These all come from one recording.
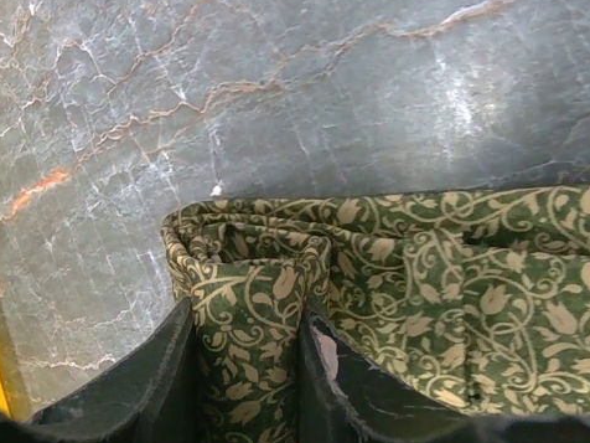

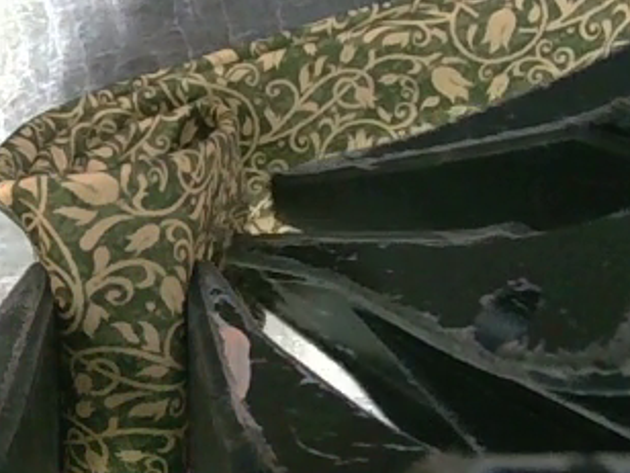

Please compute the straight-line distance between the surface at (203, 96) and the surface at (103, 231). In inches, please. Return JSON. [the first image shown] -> {"estimate_in": 3.1}
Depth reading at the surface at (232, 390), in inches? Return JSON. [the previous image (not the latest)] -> {"estimate_in": 4.3}
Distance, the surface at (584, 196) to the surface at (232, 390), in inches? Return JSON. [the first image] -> {"estimate_in": 3.3}
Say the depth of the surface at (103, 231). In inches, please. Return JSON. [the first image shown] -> {"estimate_in": 8.4}
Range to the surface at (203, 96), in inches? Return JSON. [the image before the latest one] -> {"estimate_in": 6.6}
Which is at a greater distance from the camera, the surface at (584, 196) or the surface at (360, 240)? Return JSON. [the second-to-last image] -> {"estimate": "surface at (360, 240)"}
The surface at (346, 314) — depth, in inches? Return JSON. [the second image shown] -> {"estimate_in": 5.0}
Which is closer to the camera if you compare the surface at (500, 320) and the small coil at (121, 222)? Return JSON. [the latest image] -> {"estimate": "surface at (500, 320)"}
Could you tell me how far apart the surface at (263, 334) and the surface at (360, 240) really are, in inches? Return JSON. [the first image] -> {"estimate_in": 1.7}
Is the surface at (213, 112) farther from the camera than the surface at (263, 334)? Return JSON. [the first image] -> {"estimate": true}
